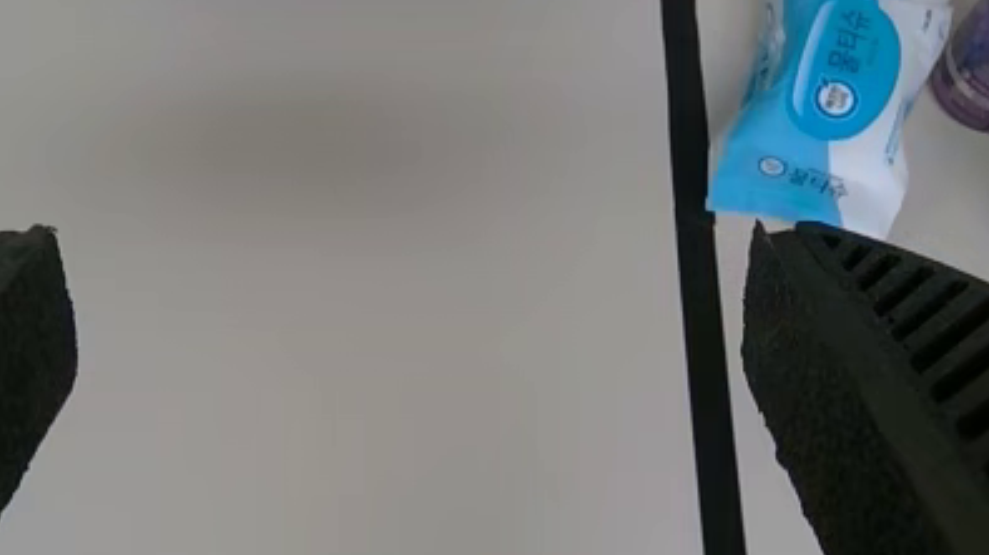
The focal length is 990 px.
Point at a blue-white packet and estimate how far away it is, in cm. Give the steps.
Position in the image: (847, 51)
Opposite edges: (754, 78), (903, 121)
Size in the image = √((903 - 754)² + (121 - 78)²) = 155 px
True size ≈ 7.0 cm
Distance from the camera = focal length × true size / size in the image = 990 × 7.0 / 155 = 44.7 cm
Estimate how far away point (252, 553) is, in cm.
40.9
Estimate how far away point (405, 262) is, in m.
0.46
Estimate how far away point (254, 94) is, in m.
0.50
